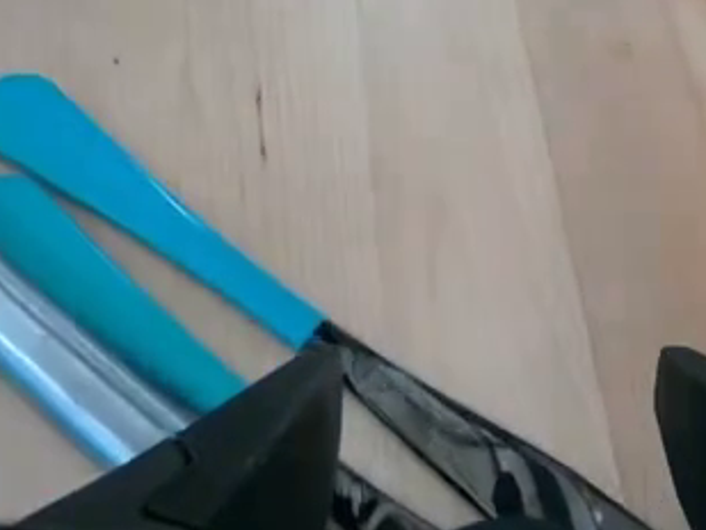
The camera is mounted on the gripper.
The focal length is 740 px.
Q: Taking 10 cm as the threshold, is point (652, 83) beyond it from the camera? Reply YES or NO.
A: YES
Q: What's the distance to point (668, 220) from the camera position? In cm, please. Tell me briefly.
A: It's roughly 18.2 cm from the lens.
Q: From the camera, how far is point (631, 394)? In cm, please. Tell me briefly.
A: About 16.2 cm.
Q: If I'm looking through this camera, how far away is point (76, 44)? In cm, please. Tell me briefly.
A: Roughly 19.9 cm.
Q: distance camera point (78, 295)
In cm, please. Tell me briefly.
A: It's 16.6 cm away.
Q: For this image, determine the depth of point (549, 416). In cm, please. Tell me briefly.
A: It's about 16.0 cm away.
